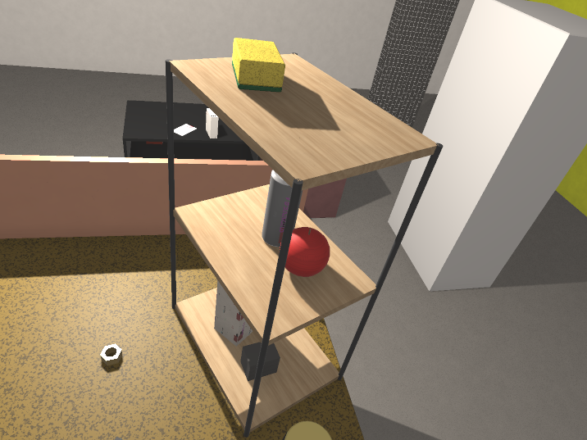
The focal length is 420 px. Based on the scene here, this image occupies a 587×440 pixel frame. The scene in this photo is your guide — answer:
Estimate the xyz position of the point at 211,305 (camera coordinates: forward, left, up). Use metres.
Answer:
(0.916, 0.178, -0.186)

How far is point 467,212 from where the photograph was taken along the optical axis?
1837 mm

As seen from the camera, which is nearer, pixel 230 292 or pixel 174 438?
pixel 230 292

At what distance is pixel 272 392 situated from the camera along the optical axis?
0.784 meters

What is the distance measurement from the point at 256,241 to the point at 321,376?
318 mm

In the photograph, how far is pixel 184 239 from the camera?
107.7 centimetres

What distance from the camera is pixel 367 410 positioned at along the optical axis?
62.44 inches

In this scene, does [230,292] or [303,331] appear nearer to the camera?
[230,292]

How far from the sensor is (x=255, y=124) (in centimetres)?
47.6

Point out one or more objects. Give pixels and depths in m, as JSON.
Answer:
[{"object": "nut", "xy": [111, 350], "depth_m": 0.801}, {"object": "block", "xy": [252, 360], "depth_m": 0.772}, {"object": "sponge", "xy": [257, 65], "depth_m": 0.528}]

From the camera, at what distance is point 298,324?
0.592 m

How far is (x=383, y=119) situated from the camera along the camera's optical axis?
21.48 inches

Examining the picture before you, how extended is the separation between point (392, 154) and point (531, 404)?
1.731 metres

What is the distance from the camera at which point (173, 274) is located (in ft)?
2.752

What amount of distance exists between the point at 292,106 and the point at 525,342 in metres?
1.949

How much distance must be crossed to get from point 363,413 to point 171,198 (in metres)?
1.236

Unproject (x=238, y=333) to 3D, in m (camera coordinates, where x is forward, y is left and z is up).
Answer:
(0.820, 0.108, -0.222)

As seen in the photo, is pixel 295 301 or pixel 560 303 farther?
pixel 560 303
